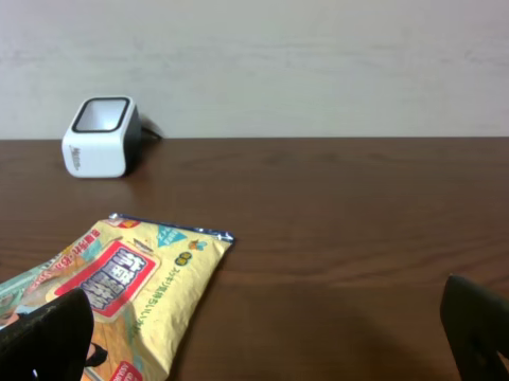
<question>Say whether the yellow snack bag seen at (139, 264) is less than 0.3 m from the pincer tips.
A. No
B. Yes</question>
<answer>B</answer>
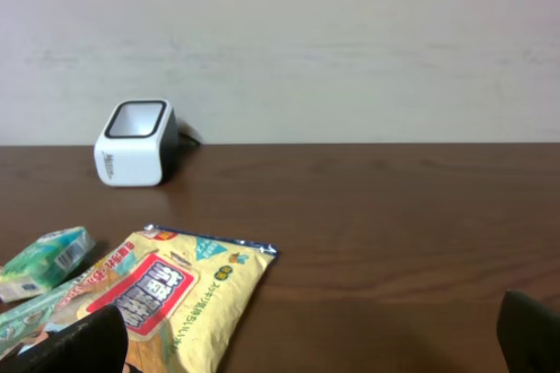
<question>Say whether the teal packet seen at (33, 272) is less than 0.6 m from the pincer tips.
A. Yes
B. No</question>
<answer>A</answer>
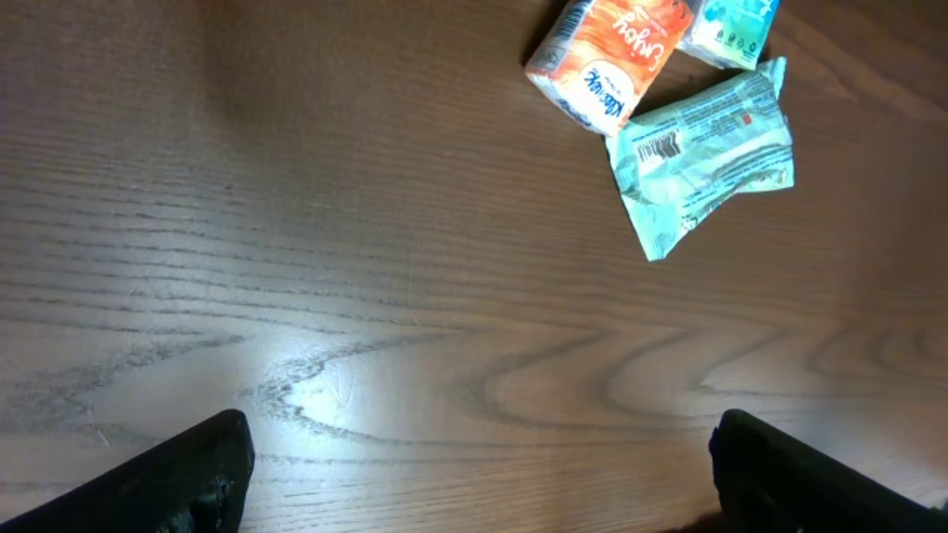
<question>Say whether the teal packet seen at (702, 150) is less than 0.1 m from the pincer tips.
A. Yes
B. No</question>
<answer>B</answer>
